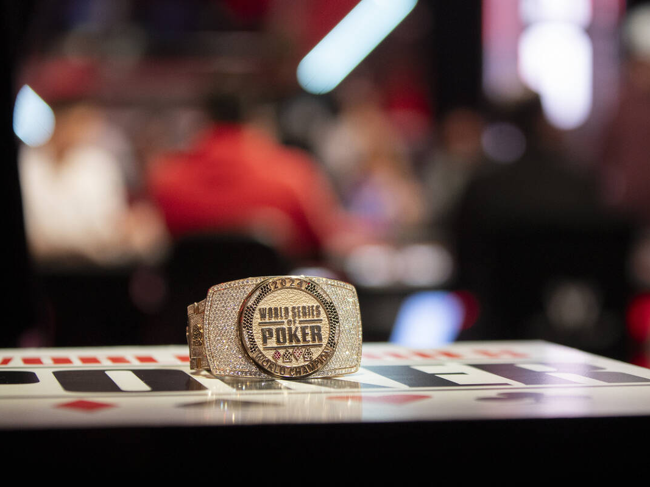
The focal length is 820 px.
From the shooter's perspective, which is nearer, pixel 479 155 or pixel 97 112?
pixel 479 155

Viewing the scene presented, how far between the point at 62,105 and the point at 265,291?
3.23 m

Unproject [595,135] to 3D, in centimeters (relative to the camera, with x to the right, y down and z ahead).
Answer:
(258, -103, 784)

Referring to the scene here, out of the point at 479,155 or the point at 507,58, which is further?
the point at 507,58

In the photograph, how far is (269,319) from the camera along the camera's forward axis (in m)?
0.92

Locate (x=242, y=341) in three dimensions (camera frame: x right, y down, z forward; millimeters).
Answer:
(-91, 109, 908)

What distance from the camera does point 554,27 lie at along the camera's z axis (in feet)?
25.8

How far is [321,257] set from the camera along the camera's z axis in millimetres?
3102

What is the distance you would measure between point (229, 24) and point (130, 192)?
3.28m

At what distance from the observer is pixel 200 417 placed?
2.20ft

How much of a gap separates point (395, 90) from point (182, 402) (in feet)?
26.9

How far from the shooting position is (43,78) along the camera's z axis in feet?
20.6

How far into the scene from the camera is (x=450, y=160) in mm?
5738

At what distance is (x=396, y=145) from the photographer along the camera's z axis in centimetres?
550

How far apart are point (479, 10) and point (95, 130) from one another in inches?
182

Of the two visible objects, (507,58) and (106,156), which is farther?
(507,58)

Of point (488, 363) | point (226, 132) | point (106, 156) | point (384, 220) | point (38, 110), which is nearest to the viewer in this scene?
point (488, 363)

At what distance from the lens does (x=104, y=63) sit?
6.92 m

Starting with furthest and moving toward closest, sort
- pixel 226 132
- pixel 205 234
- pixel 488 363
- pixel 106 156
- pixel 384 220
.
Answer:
1. pixel 384 220
2. pixel 106 156
3. pixel 226 132
4. pixel 205 234
5. pixel 488 363

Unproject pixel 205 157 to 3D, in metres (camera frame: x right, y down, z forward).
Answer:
(-0.43, -0.31, 2.97)

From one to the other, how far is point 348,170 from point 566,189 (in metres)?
2.67

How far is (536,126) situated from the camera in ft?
12.1
